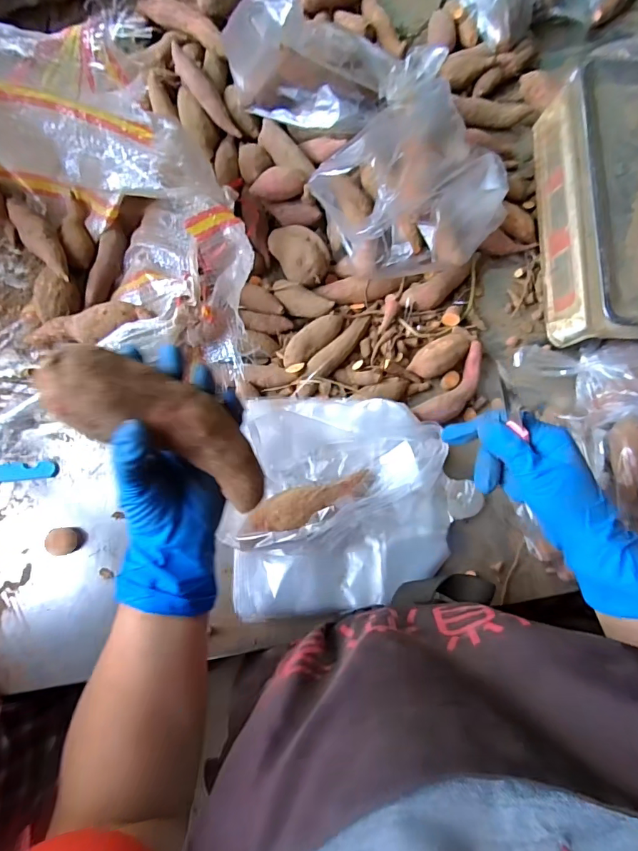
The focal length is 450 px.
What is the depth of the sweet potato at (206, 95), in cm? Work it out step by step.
Edges: (171, 50), (241, 138)
Real size ~ 14.7 cm
Size in the image = sqrt((241 - 171)**2 + (138 - 50)**2) = 112 px
Depth = focal length * real size / size in the image = 450 * 14.7 / 112 = 59.1 cm
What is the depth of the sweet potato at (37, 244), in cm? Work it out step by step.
Edges: (6, 201), (69, 279)
Real size ~ 12.3 cm
Size in the image = sqrt((69 - 6)**2 + (279 - 201)**2) = 100 px
Depth = focal length * real size / size in the image = 450 * 12.3 / 100 = 55.4 cm
